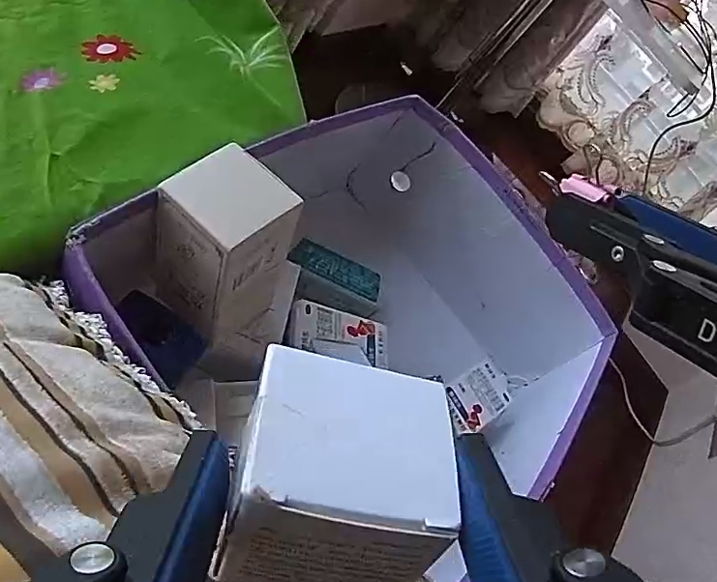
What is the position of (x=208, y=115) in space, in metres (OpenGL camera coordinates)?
(-0.085, 0.101, -0.324)

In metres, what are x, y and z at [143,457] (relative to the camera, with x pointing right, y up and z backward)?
(-0.054, -0.043, -0.141)

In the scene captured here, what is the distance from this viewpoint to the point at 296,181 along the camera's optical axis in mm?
413

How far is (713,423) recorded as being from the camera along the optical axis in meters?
1.150

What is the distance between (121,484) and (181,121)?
0.758 feet

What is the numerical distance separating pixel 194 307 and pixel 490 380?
0.234 meters

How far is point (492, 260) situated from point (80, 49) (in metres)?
0.336

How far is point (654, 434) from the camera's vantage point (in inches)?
53.35

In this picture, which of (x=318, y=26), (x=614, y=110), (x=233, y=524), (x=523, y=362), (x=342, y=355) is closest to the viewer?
(x=233, y=524)

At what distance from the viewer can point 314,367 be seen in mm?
109

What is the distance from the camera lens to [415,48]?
1684mm

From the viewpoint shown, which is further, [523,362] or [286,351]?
[523,362]

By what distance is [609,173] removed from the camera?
1589 millimetres

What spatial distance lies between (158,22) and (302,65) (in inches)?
44.11

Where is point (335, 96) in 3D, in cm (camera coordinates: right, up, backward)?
(-5.6, 48.9, -144.4)

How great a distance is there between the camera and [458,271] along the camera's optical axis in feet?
1.600

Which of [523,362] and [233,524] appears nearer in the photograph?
[233,524]

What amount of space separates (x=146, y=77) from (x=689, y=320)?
0.300m

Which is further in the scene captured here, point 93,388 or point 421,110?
point 421,110

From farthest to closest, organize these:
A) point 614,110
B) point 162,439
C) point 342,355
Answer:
1. point 614,110
2. point 342,355
3. point 162,439

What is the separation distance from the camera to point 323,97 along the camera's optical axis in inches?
55.54

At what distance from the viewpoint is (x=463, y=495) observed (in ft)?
0.337

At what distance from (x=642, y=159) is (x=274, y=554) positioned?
5.461 feet
